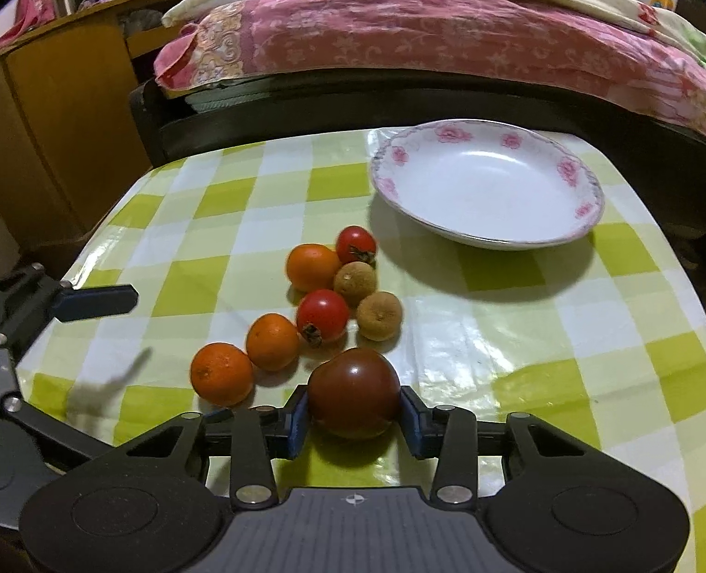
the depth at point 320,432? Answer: 15.7 cm
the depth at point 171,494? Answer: 4.5 cm
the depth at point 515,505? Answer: 4.4 cm
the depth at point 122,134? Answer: 66.0 cm
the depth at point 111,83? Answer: 57.4 cm
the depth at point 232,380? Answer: 15.8 cm
